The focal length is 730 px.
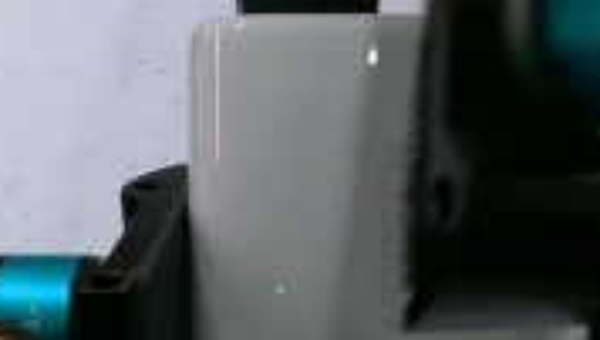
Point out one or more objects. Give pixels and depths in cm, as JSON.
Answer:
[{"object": "white charger", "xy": [308, 264], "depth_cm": 7.8}]

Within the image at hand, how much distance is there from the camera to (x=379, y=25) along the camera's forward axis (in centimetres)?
7.6

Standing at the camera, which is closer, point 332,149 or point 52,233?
point 332,149

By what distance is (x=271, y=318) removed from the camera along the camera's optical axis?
0.261 feet

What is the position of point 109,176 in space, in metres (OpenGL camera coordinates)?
(-0.078, -0.003, -0.304)

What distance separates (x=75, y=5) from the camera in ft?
1.202

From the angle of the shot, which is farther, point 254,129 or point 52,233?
point 52,233

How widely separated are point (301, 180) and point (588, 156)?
2.9cm

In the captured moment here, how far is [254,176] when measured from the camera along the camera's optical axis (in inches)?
3.06

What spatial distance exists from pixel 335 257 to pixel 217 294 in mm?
14

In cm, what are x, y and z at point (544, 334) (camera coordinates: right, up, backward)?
(2.8, -1.9, -8.2)

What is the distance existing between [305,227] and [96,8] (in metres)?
0.313

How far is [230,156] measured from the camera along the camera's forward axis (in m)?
0.078

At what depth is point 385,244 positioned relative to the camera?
3.09 inches

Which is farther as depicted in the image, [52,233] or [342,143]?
[52,233]

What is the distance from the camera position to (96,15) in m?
0.360

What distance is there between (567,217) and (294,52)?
3.2 centimetres

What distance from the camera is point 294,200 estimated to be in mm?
77
